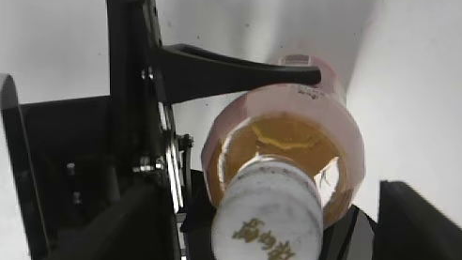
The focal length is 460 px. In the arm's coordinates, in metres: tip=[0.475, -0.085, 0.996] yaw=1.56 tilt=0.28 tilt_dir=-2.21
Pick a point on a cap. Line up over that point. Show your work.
Cap: at (268, 235)
Going straight down, the gripper lands at: (268, 216)
Gap right in the picture: about 0.000 m
Gap up in the picture: about -0.005 m
Picture right, in the arm's axes = (cos(yaw), sin(yaw)) = (cos(1.56), sin(1.56)) = (0.011, 1.000)
Picture up, in the arm's axes = (-sin(yaw), cos(yaw)) = (-1.000, 0.011)
Move = gap right * picture right + gap up * picture up = 0.000 * (0.011, 1.000) + (-0.005) * (-1.000, 0.011) = (0.005, 0.000) m
Goal = tip + move = (0.475, -0.085) + (0.005, 0.000) = (0.480, -0.085) m
Length of the move = sqrt(0.005^2 + 0.000^2) = 0.005 m
Lined up already (within 0.02 m)? 0.005 < 0.02, so yes
